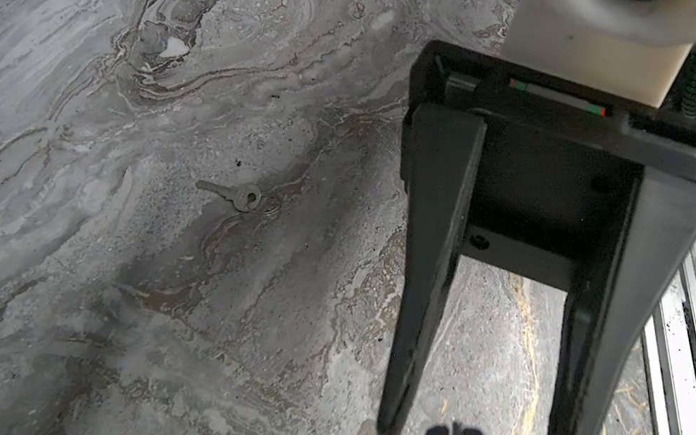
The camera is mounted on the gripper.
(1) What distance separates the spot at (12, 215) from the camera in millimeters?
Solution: 353 mm.
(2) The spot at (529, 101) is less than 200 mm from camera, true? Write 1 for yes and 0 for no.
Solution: 1
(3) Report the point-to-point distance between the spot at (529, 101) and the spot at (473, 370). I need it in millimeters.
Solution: 228 mm.
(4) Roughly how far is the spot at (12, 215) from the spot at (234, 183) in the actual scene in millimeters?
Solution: 126 mm.
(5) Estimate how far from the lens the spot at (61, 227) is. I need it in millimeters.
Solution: 350 mm.
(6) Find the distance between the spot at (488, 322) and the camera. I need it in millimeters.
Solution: 332 mm.
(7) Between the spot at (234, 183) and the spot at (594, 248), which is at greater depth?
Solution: The spot at (234, 183).
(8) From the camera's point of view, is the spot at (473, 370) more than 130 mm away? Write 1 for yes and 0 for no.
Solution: 1
